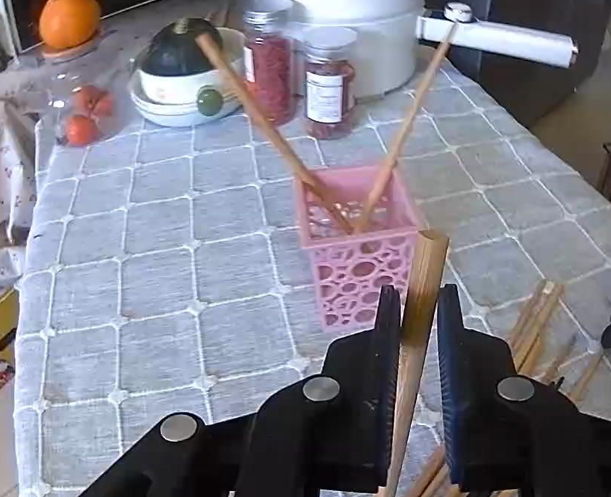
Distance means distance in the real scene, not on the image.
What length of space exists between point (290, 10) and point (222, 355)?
14.26 inches

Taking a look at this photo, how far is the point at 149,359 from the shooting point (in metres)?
0.340

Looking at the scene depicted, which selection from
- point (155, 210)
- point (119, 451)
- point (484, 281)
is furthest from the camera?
point (155, 210)

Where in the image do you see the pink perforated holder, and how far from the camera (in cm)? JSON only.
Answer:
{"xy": [359, 252], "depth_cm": 28.8}

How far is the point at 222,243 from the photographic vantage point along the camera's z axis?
0.420 metres

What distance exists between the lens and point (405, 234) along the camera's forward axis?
0.905 ft

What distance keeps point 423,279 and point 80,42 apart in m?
0.530

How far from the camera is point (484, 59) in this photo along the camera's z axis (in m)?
0.679

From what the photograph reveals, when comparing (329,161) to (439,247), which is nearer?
(439,247)

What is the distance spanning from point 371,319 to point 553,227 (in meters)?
0.206

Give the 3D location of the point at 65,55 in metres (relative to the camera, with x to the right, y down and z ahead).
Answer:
(-0.306, -0.212, 0.469)

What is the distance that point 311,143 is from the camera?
0.518m

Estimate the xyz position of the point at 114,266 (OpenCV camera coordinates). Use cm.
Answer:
(-18.0, 2.1, 40.6)

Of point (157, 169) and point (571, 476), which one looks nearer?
point (571, 476)

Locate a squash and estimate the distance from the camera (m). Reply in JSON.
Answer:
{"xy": [175, 50], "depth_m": 0.512}

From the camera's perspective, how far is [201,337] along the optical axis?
0.353m

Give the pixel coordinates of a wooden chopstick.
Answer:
[404, 394]

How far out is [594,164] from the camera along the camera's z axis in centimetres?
93.6

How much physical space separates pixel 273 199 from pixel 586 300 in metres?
0.307

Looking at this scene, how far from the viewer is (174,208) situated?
0.453 m
